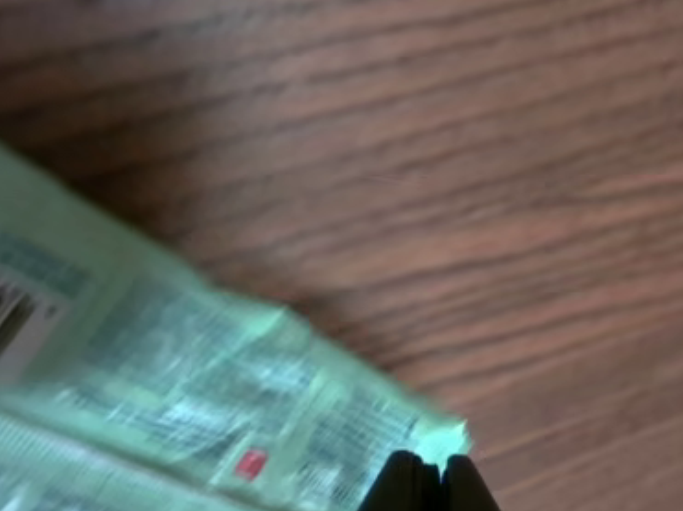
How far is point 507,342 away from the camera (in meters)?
0.159

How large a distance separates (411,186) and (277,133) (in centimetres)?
3.3

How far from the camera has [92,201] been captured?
11.9 centimetres

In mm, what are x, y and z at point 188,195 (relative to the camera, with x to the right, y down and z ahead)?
(-29, -12, 124)

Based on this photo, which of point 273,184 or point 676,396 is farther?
point 676,396

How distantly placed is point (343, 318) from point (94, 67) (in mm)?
71

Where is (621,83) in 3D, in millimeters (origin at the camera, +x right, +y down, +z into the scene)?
(74, -46, 150)

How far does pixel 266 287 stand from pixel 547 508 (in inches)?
4.73

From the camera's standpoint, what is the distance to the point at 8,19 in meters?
0.108

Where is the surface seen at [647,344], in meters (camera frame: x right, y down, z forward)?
(0.097, 0.028, 0.178)

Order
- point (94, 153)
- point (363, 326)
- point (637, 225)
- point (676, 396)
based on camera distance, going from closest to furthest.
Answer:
point (94, 153) < point (363, 326) < point (637, 225) < point (676, 396)

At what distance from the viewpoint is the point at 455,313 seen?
15.1 centimetres

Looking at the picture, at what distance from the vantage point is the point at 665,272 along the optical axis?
0.173m

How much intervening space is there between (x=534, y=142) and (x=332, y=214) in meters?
0.055

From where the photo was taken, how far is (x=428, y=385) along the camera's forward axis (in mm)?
154

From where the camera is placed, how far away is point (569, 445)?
6.99 inches

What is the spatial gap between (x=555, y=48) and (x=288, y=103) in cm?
6.8

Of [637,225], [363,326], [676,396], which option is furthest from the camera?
[676,396]

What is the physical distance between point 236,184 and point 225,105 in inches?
0.61

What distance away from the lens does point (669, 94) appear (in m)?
0.156

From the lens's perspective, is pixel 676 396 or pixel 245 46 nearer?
pixel 245 46

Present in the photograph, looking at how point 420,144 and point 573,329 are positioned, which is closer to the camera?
point 420,144

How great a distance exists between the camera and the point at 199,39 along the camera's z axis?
0.385 ft
